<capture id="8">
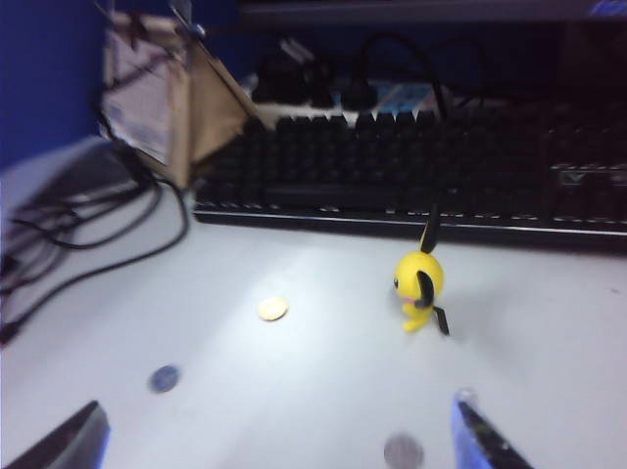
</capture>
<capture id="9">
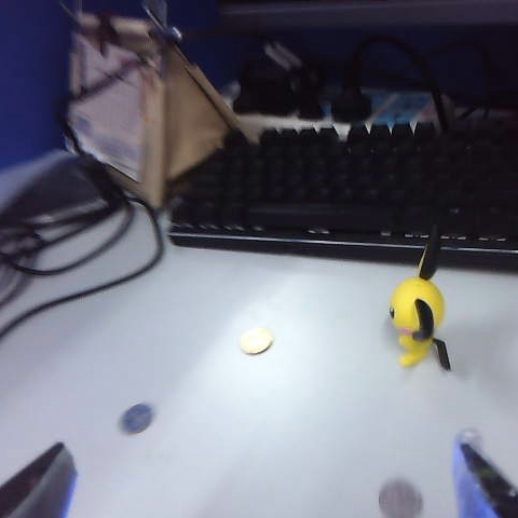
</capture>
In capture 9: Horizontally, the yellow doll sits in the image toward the right.
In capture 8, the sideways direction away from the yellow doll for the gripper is left.
